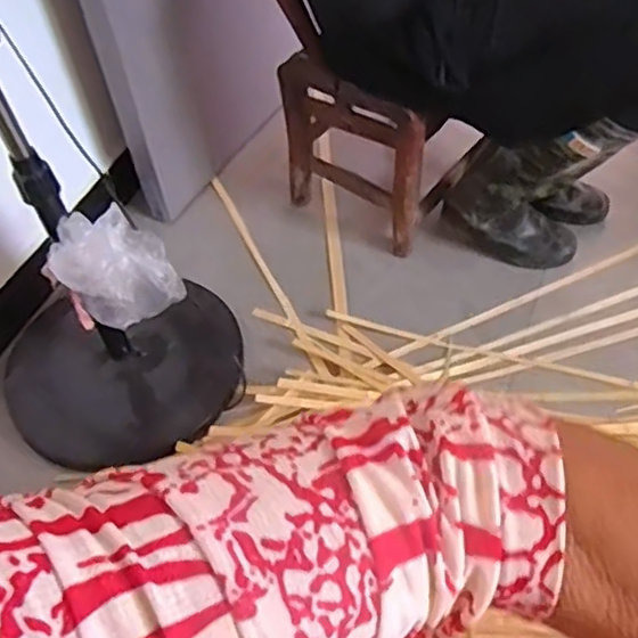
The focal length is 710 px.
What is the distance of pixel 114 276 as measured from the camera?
888 mm

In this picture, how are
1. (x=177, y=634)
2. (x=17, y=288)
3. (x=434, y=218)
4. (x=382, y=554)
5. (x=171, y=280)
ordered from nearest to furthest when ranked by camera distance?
1. (x=177, y=634)
2. (x=382, y=554)
3. (x=171, y=280)
4. (x=17, y=288)
5. (x=434, y=218)

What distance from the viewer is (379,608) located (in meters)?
0.200

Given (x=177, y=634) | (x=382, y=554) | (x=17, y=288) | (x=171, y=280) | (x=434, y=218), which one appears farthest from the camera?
(x=434, y=218)

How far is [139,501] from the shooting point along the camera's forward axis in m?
0.193

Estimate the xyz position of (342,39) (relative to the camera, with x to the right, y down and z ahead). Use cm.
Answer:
(3.5, -42.1, 107.7)

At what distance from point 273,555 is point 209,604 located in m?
0.021

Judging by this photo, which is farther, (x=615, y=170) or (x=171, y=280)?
(x=615, y=170)

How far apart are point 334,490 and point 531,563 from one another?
0.207 feet

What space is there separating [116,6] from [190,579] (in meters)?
1.126

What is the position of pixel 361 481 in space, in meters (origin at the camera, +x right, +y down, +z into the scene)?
(0.013, 0.048, 0.211)

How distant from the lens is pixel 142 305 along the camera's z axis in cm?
97.6

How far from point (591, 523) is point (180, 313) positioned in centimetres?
102.6

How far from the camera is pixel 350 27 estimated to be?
1.052 meters

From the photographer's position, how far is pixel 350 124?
3.756 feet

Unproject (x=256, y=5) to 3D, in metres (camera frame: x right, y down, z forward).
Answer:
(-0.114, -0.578, 1.319)

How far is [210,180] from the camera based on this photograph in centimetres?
139.4

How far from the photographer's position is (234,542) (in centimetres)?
18.8

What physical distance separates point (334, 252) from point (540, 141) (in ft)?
1.401

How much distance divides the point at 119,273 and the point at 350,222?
539mm

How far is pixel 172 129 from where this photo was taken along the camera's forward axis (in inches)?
51.25

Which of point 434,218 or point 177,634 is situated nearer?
point 177,634

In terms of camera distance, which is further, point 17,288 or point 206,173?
point 206,173
